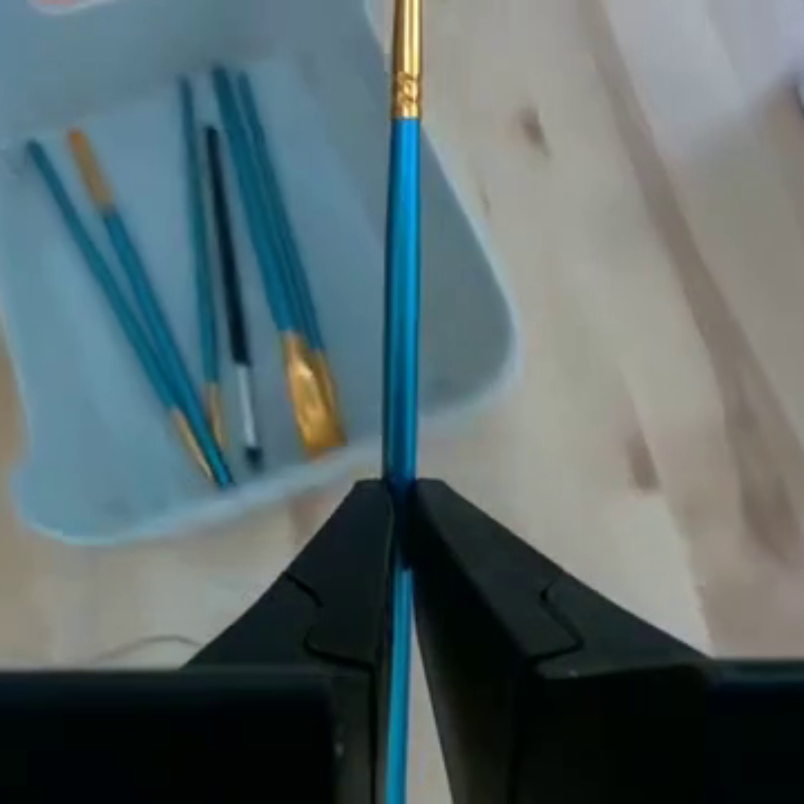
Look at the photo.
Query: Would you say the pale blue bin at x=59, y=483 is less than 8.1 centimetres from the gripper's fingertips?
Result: no
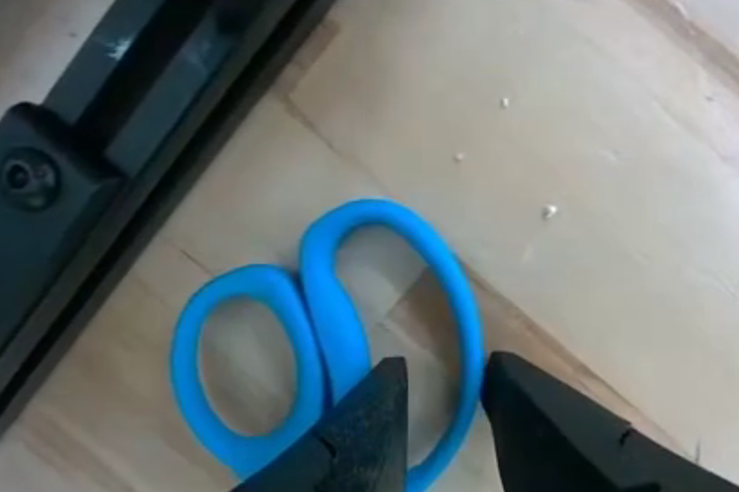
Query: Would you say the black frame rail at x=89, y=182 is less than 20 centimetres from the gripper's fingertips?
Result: yes
